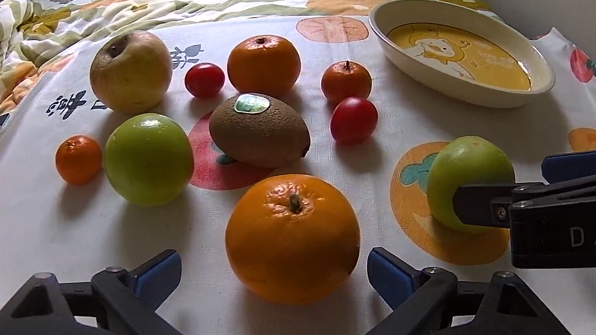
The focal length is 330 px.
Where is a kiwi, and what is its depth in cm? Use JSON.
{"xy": [257, 130], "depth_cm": 19.1}
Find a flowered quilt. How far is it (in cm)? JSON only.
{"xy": [26, 38], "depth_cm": 82.5}
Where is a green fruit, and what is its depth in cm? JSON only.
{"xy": [149, 162], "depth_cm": 17.0}
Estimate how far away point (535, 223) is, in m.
0.083
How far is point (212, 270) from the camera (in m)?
0.169
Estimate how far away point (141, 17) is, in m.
0.907
